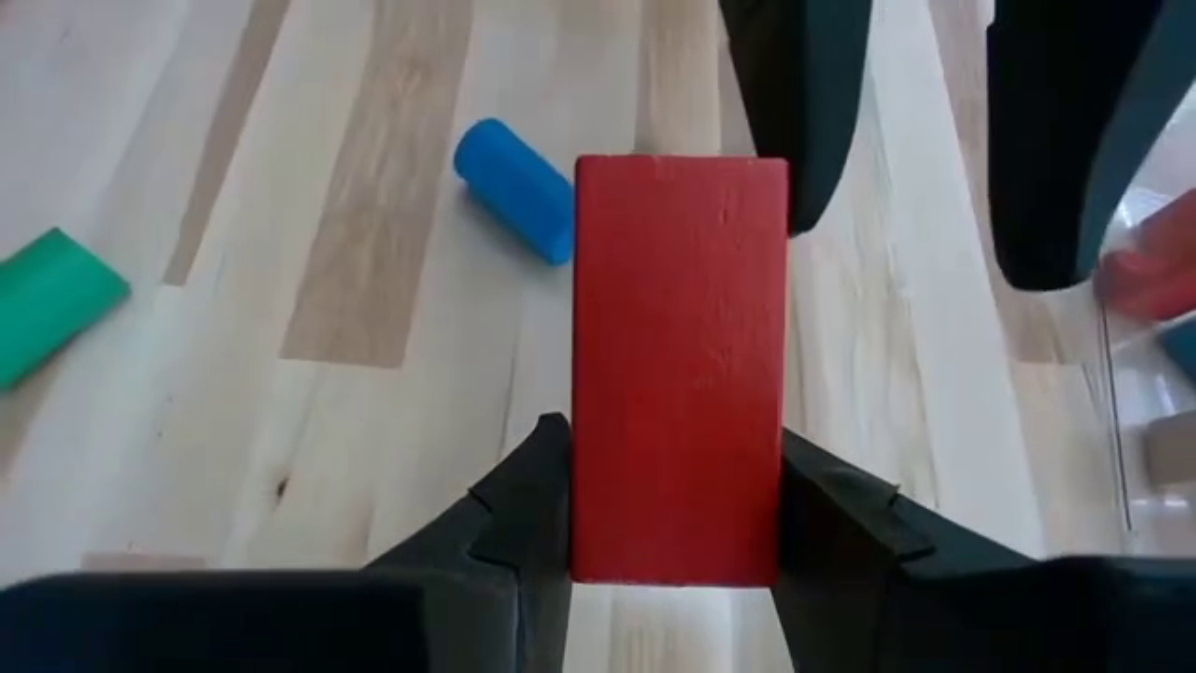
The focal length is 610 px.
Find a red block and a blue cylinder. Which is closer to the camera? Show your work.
Red block: pixel (679, 272), depth ~ 8.7 cm
Blue cylinder: pixel (516, 184), depth ~ 24.8 cm
Depths: 8.7 < 24.8
Closer to the camera: red block
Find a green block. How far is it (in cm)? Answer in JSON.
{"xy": [60, 286], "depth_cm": 21.0}
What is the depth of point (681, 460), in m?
0.087
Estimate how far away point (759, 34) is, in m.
0.090
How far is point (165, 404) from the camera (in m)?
0.221
